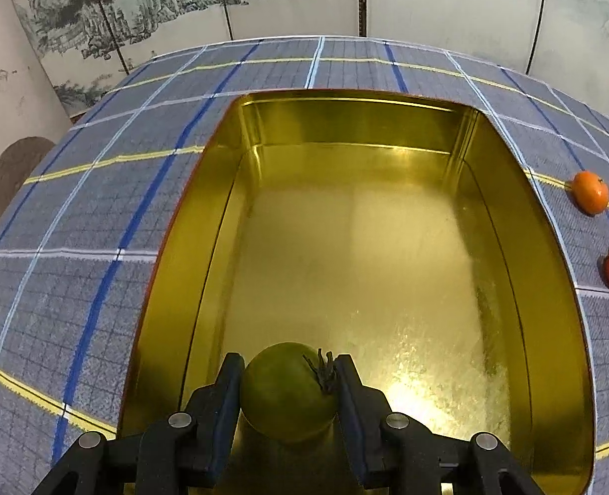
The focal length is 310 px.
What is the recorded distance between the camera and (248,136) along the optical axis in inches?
8.17

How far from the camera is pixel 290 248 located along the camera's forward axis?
6.68 inches

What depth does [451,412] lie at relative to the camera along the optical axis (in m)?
0.114

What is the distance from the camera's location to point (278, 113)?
19.7 cm

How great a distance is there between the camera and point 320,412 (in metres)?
0.093

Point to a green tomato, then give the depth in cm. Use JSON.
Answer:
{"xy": [288, 399], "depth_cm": 9.1}

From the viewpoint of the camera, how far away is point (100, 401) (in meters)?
0.120

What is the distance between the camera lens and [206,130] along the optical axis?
0.835ft

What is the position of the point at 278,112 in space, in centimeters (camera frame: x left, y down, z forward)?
(1.7, -9.4, 19.6)

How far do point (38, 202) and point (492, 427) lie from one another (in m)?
0.413

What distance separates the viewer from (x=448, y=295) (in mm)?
148

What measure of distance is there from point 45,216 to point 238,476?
0.921ft

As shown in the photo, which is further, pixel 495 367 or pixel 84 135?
pixel 84 135

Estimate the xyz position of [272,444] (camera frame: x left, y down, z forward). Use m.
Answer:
(0.013, 0.084, 0.110)

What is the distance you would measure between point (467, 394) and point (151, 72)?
568 mm

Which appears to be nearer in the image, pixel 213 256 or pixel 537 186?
pixel 213 256

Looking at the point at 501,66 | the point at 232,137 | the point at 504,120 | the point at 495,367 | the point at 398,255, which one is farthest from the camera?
the point at 501,66

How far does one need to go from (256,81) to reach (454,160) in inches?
9.24
